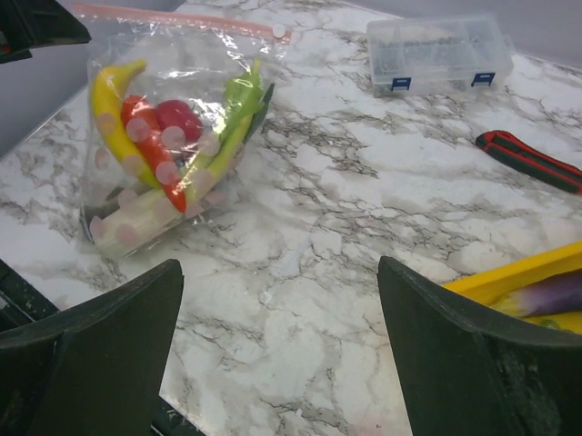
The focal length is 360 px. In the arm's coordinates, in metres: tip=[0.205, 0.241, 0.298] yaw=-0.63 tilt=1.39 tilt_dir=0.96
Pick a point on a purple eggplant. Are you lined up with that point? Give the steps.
Purple eggplant: at (556, 294)
Going straight down, the gripper lands at: (318, 363)
Error right in the image ≈ 0.252 m
Error up in the image ≈ 0.054 m
Image right, in the arm's axes = (cos(yaw), sin(yaw)) = (cos(-0.63), sin(-0.63)) = (0.808, -0.589)
Image up, in the arm's axes = (-sin(yaw), cos(yaw)) = (0.589, 0.808)
Move = error right × image right + error up × image up = 0.252 × (0.808, -0.589) + 0.054 × (0.589, 0.808) = (0.235, -0.105) m
Target = tip + move = (0.205, 0.241) + (0.235, -0.105) = (0.440, 0.136) m
Length of the move = √(0.235² + (-0.105)²) = 0.257 m
Lined up (within 0.02 m)? 0.257 ≥ 0.02, so no
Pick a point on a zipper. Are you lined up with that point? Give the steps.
Zipper: at (255, 32)
Going straight down, the gripper lands at: (318, 363)
Error right in the image ≈ -0.051 m
Error up in the image ≈ 0.362 m
Image right, in the arm's axes = (cos(yaw), sin(yaw)) = (cos(-0.63), sin(-0.63)) = (0.808, -0.589)
Image up, in the arm's axes = (-sin(yaw), cos(yaw)) = (0.589, 0.808)
Move = error right × image right + error up × image up = -0.051 × (0.808, -0.589) + 0.362 × (0.589, 0.808) = (0.172, 0.323) m
Target = tip + move = (0.205, 0.241) + (0.172, 0.323) = (0.377, 0.564) m
Length of the move = √(0.172² + 0.323²) = 0.366 m
Lined up (within 0.02 m)? 0.366 ≥ 0.02, so no
